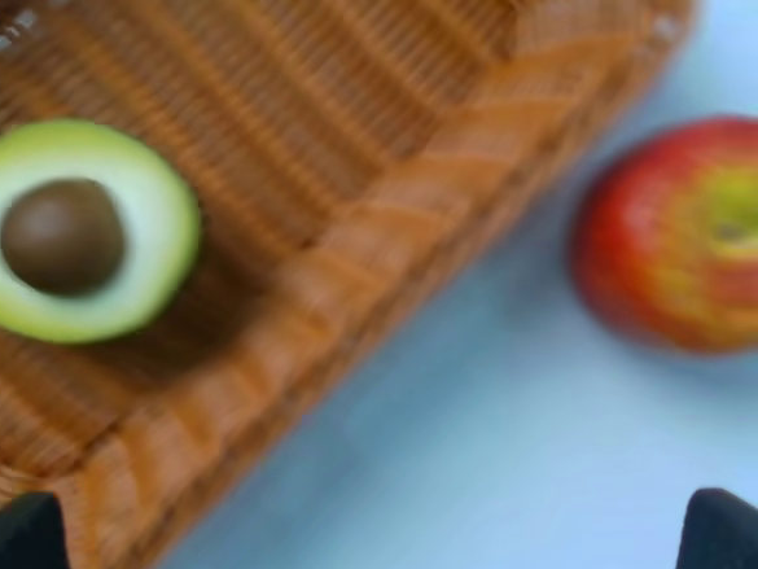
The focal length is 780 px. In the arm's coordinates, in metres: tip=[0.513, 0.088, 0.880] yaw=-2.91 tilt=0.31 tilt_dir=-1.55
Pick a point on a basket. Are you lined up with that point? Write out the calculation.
Basket: at (359, 141)
Going straight down, the gripper lands at: (322, 360)
Gap right in the image ≈ 0.015 m
Gap up in the image ≈ 0.080 m
Image right, in the arm's axes = (cos(yaw), sin(yaw)) = (cos(-2.91), sin(-2.91)) = (-0.973, -0.230)
Image up, in the arm's axes = (-sin(yaw), cos(yaw)) = (0.230, -0.973)
Move = gap right × image right + gap up × image up = 0.015 × (-0.973, -0.230) + 0.080 × (0.230, -0.973) = (0.004, -0.081) m
Target = tip + move = (0.513, 0.088) + (0.004, -0.081) = (0.517, 0.007) m
Distance to move = √(0.004² + (-0.081)²) = 0.081 m
Lined up (within 0.02 m)? 0.081 ≥ 0.02, so no
